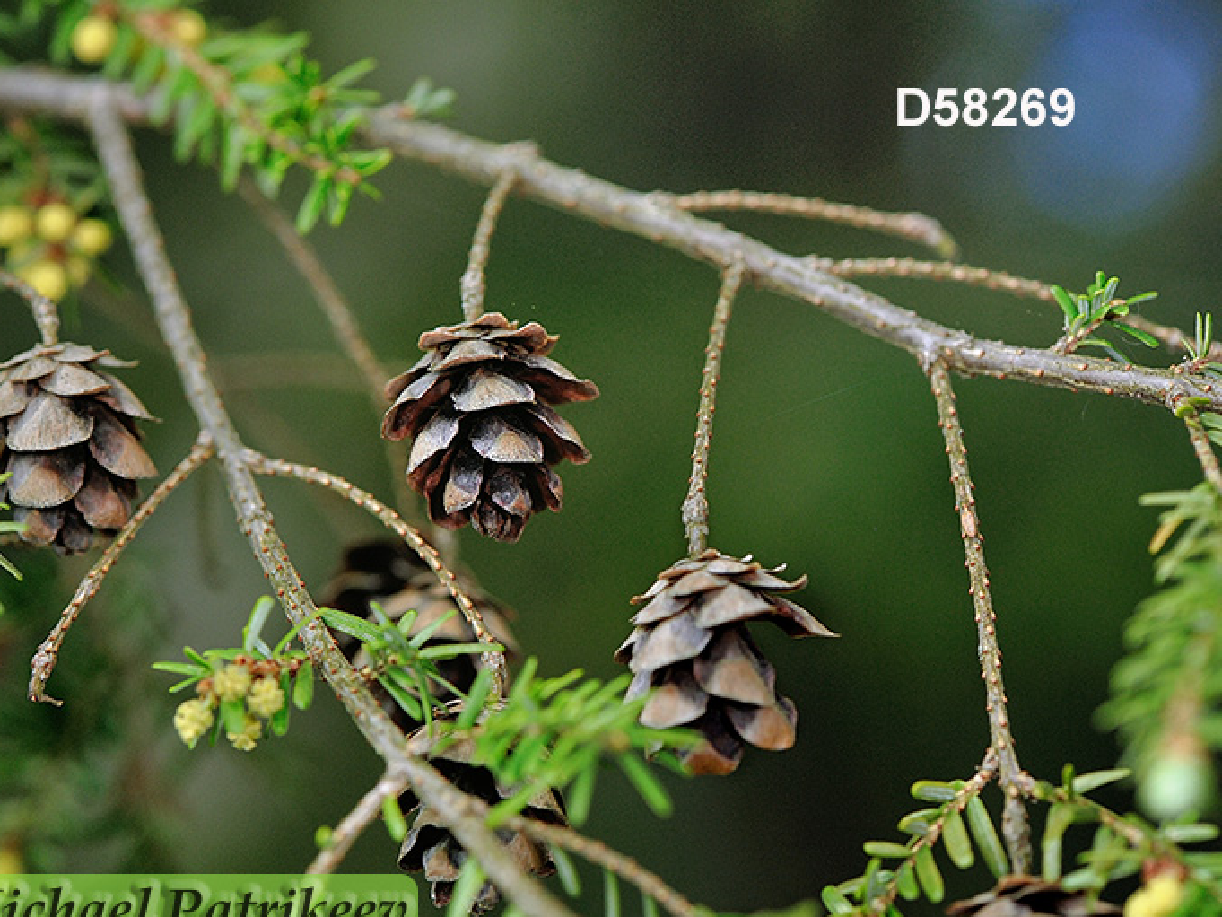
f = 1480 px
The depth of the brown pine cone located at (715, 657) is twelve centimetres.
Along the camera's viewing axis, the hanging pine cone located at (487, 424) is thirteen centimetres out.
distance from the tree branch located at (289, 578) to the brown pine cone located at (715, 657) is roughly four centimetres
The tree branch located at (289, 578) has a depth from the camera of thirteen centimetres.
